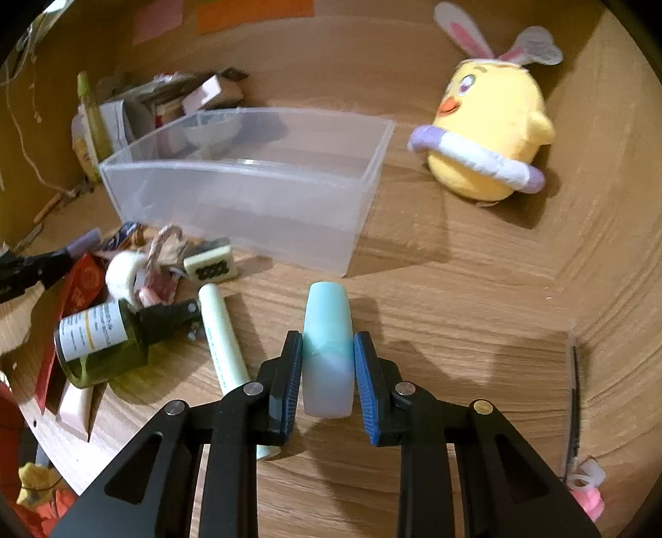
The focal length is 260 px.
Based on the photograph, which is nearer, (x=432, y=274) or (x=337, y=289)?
(x=337, y=289)

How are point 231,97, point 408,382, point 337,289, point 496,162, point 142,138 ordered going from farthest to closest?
point 231,97 > point 142,138 > point 496,162 > point 337,289 > point 408,382

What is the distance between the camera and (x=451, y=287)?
0.578ft

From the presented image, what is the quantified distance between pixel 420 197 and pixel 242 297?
20.9 centimetres

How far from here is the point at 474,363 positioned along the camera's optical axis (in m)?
0.13

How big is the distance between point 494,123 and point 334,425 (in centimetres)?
27.0

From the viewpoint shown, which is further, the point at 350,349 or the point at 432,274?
the point at 432,274

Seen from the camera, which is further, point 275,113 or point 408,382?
point 275,113

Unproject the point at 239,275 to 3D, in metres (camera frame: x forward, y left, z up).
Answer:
(0.177, 0.065, -0.005)

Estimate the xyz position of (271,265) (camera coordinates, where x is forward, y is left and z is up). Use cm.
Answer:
(18.4, 4.3, 0.3)

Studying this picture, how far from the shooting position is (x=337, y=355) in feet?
0.36

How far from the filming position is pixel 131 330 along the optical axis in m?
0.10

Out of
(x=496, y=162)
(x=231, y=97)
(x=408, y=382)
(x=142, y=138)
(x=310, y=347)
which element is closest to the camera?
(x=408, y=382)

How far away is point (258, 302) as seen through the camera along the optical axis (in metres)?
0.16

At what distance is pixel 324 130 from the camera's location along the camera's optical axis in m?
0.25

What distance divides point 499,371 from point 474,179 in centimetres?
17.8

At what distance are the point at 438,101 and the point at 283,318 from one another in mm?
361

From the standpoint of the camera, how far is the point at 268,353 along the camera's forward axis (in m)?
0.14

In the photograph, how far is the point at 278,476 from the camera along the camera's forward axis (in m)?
0.09

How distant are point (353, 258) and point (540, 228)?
23.1 centimetres

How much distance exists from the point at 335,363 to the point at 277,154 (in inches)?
10.53

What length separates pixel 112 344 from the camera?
0.09 metres

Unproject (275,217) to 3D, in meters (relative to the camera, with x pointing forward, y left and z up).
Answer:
(0.156, 0.034, 0.032)
